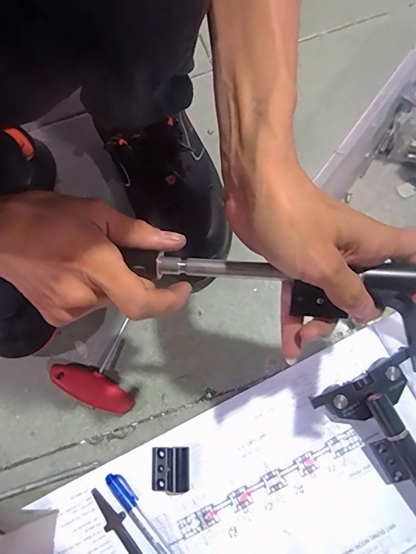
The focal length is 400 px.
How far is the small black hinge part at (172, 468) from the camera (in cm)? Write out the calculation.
Endpoints: (171, 446), (171, 495)
Actual span ≈ 4.8 cm
Span in pixels = 495 - 446 = 49 px
Distance from the camera = focal length · actual span / span in pixels = 400 · 4.8 / 49 = 39.2 cm
